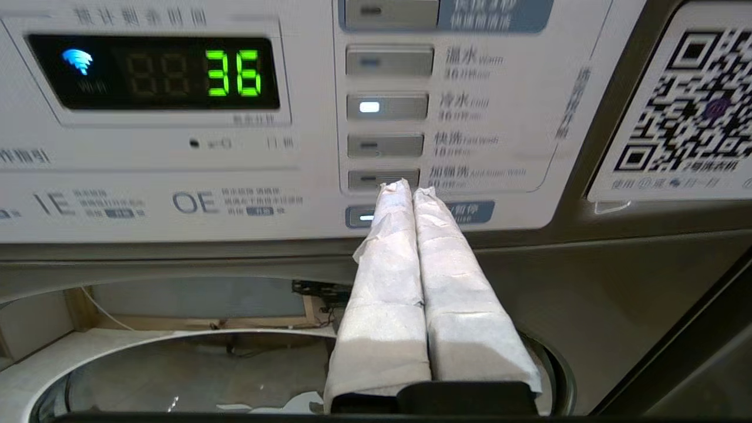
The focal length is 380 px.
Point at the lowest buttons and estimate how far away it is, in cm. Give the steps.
Location: (383, 178)
Edge pixels: (348, 181), (418, 179)
Size in pixels = √((418 - 348)² + (181 - 179)²) = 70 px
Actual size ≈ 2.8 cm
Distance from the camera = focal length × actual size / size in pixels = 380 × 2.8 / 70 = 15.2 cm
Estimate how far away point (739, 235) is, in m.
0.209
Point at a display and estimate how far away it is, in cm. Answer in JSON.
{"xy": [231, 72], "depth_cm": 11.8}
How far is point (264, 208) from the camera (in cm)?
15.5
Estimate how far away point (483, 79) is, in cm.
12.8
